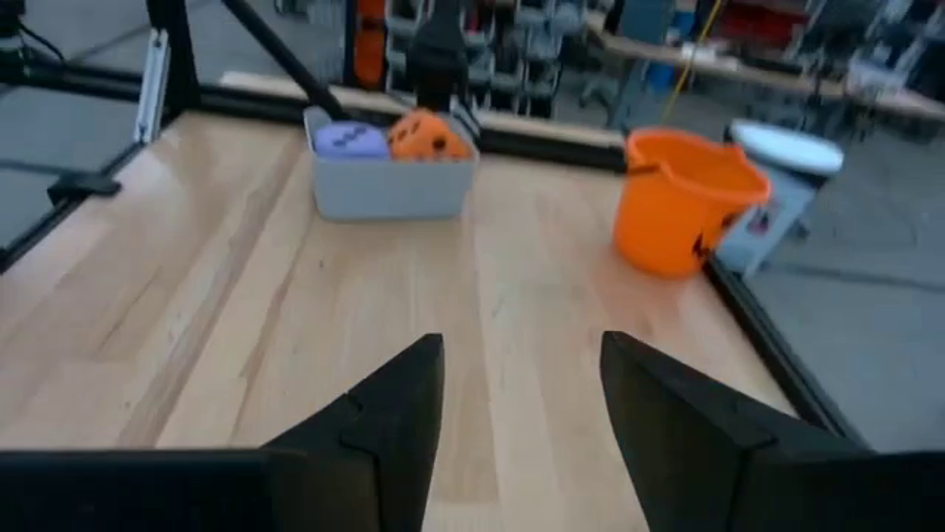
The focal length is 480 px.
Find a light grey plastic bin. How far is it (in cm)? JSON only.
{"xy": [369, 189], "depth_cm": 53.7}
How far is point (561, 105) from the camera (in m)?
3.455
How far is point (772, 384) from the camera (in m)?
0.475
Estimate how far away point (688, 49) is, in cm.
222.0
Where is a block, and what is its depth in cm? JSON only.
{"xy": [346, 139], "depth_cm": 53.6}
